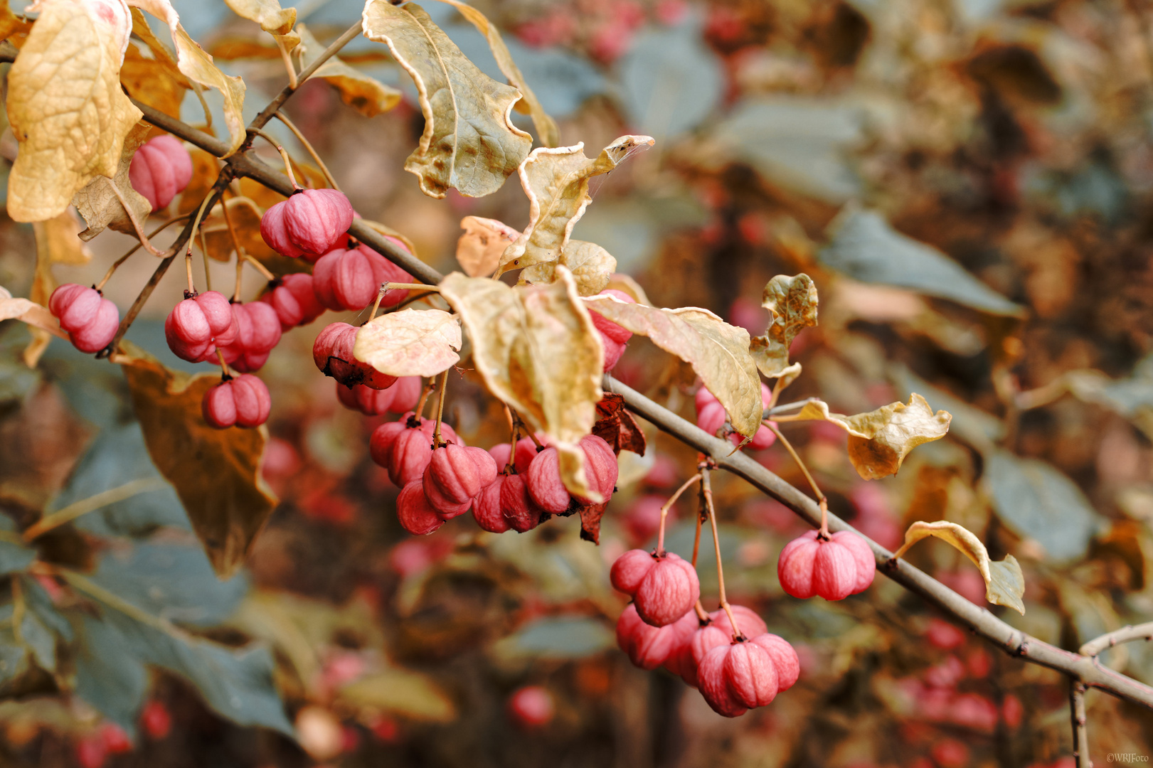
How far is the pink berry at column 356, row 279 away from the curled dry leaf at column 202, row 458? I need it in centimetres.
about 4.7 cm
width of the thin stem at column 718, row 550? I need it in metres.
about 0.001 m
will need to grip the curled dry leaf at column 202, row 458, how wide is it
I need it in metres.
about 0.017 m
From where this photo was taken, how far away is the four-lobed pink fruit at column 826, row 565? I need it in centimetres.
about 11.6 cm
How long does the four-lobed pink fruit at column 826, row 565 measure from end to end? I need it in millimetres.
about 12 mm
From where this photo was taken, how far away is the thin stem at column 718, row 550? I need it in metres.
about 0.116 m
